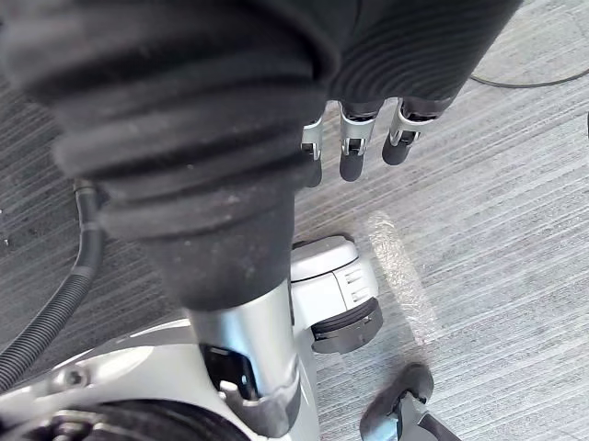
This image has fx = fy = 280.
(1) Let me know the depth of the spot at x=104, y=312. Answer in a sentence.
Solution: Relative to the camera, the spot at x=104, y=312 sits at a depth of 0.706 meters.
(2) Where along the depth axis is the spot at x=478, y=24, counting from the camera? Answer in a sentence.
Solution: The distance between the camera and the spot at x=478, y=24 comes out to 0.065 meters.
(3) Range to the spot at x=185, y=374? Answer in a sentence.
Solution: The spot at x=185, y=374 has a depth from the camera of 0.092 meters.
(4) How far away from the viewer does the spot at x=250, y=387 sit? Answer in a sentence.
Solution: From the lens, the spot at x=250, y=387 is about 0.094 meters away.
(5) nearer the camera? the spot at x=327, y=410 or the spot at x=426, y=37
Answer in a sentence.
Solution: Of the spot at x=426, y=37 and the spot at x=327, y=410, the one nearer the lens is the spot at x=426, y=37.
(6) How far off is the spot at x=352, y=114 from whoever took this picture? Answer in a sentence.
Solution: The depth of the spot at x=352, y=114 is 0.126 meters.
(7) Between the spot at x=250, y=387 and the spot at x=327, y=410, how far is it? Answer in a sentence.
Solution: Taking depth into account, the spot at x=327, y=410 and the spot at x=250, y=387 are 0.662 meters apart.
